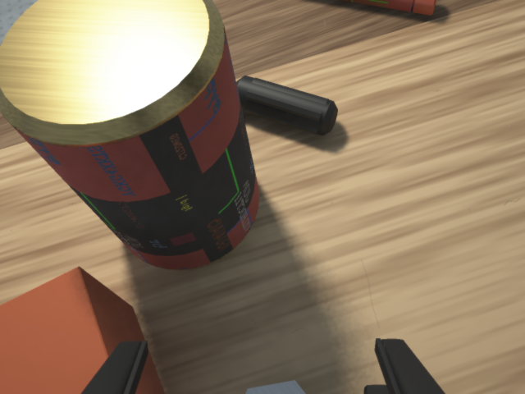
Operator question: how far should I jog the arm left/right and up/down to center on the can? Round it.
left 3 cm; up 6 cm
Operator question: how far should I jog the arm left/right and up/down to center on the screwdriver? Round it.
right 1 cm; up 5 cm
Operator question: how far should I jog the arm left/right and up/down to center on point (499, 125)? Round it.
right 13 cm; up 4 cm
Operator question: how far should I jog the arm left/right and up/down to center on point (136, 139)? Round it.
left 3 cm; up 6 cm
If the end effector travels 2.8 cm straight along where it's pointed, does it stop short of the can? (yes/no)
no
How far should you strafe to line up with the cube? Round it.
left 6 cm
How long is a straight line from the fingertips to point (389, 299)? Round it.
9 cm
